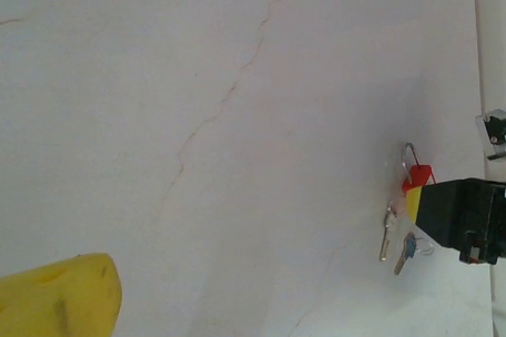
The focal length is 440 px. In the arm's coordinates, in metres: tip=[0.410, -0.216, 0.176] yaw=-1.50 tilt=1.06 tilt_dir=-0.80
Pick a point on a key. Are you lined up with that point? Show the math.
Key: pixel (408, 244)
Spot straight below the gripper: (30, 230)
Gap right in the image ≈ 0.360 m
Gap up in the image ≈ -0.050 m
Image right, in the arm's axes = (cos(yaw), sin(yaw)) = (cos(-1.50), sin(-1.50)) = (0.071, -0.997)
Image up, in the arm's axes = (-sin(yaw), cos(yaw)) = (0.997, 0.071)
Move = gap right × image right + gap up × image up = 0.360 × (0.071, -0.997) + (-0.050) × (0.997, 0.071) = (-0.024, -0.362) m
Goal = tip + move = (0.410, -0.216) + (-0.024, -0.362) = (0.386, -0.578) m
Distance to move = √((-0.024)² + (-0.362)²) = 0.363 m
Lined up (within 0.02 m)? 0.363 ≥ 0.02, so no
